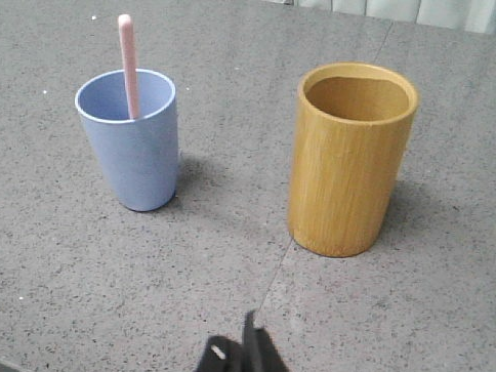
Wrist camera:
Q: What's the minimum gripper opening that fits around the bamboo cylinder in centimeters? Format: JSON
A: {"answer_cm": 7.6}
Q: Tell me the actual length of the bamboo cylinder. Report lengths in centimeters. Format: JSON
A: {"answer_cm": 14.8}
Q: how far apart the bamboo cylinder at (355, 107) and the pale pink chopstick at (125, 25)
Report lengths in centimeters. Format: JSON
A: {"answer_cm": 19.3}
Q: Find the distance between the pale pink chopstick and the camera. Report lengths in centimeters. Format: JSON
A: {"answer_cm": 27.8}
